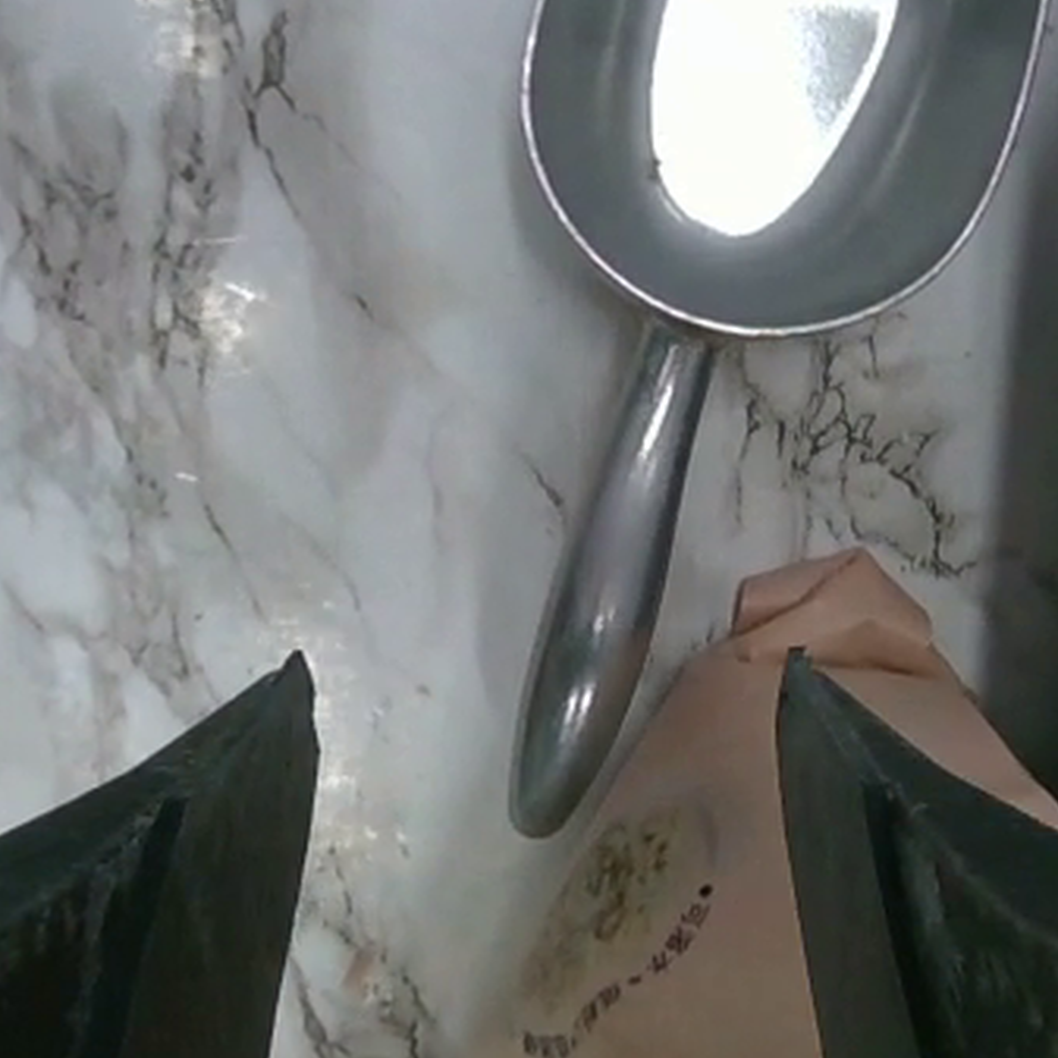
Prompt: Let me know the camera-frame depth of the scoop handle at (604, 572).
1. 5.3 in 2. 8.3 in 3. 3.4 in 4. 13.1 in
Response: 2

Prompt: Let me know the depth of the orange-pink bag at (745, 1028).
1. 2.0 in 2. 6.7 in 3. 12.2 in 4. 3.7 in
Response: 2

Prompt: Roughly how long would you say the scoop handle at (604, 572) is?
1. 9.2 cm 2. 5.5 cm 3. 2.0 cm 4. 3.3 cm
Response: 1

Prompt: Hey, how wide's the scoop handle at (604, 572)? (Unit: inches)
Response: 0.7 in

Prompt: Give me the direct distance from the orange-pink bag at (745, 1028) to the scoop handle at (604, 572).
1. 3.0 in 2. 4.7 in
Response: 1

